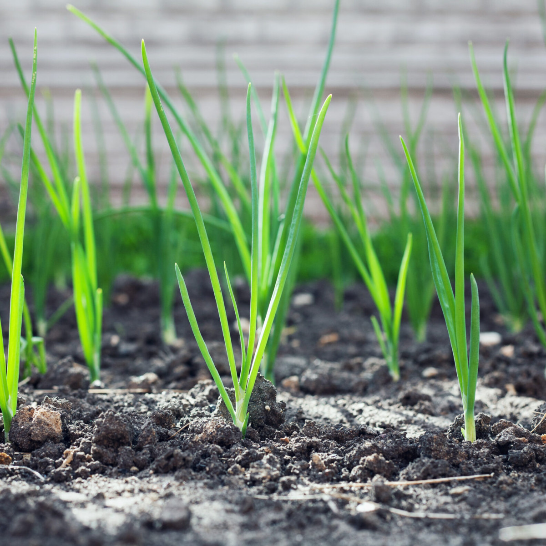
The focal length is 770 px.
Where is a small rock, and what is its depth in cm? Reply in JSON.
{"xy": [35, 427], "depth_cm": 40.2}
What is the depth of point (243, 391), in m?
0.407
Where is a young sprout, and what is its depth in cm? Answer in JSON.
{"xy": [278, 283], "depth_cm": 39.6}
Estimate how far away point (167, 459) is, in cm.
38.5
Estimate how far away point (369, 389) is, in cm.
52.2
